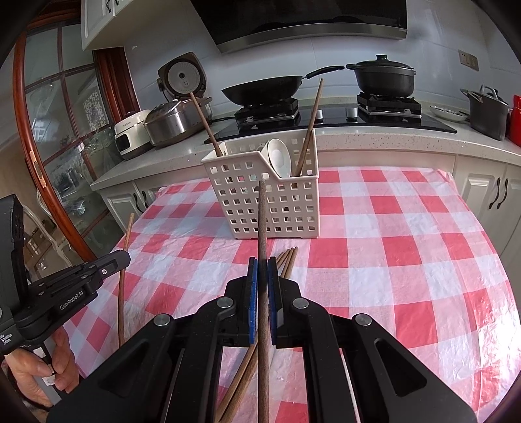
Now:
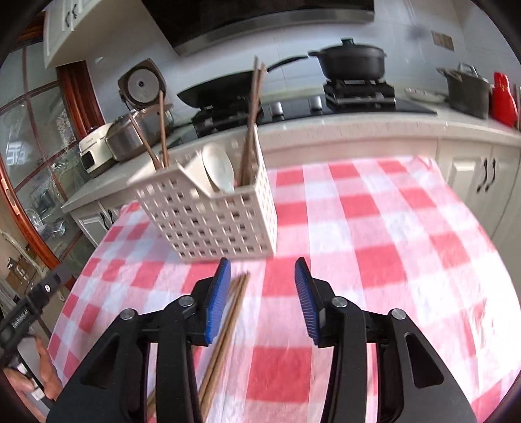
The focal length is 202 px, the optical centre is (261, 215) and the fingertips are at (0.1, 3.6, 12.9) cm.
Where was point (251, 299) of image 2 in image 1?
[299, 268]
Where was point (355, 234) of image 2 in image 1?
[382, 225]
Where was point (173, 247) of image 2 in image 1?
[229, 223]
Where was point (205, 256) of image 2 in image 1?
[258, 233]
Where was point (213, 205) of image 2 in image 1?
[279, 187]
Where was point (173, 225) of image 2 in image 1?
[237, 202]
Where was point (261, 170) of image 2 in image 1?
[316, 164]
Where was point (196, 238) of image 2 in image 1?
[255, 215]
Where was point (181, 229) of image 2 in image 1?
[244, 206]
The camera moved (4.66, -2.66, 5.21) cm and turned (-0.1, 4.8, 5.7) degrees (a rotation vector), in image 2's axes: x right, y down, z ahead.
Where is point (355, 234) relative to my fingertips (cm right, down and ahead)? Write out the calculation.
In image 1: (382, 225)
Lens distortion: large, but it mostly cancels out here
Corrected for the turn = (382, 225) rotated by (0.1, -4.8, -5.7) degrees = (360, 213)
Parallax in y = 213 - 234 = -21 px
Pixels from centre = 213 - 215 = -2 px
Depth = (focal length · move down - pixels from centre · move ahead) / parallax = (202 · (-2.66) - (-2) · 5.21) / (-21) = (-537.32 - (-10.42)) / (-21) = -526.9 / (-21) = 25.1 cm
Right of the camera ≈ 12.7 cm
Down from the camera ≈ 2.5 cm
Offset = (right, down, depth) - fingertips = (12.7, 2.5, 25.1) - (0.1, 3.6, 12.9) = (12.6, -1.1, 12.2) cm
Between the fingers? no
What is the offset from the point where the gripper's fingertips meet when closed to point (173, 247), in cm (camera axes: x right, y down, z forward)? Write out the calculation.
In image 1: (229, 223)
Lens distortion: too large to triangulate
Depth ≈ 25.5 cm
Right of the camera ≈ -12.1 cm
Down from the camera ≈ 4.4 cm
Offset = (right, down, depth) - fingertips = (-12.1, 4.4, 25.5) - (0.1, 3.6, 12.9) = (-12.2, 0.8, 12.6) cm
Between the fingers? no
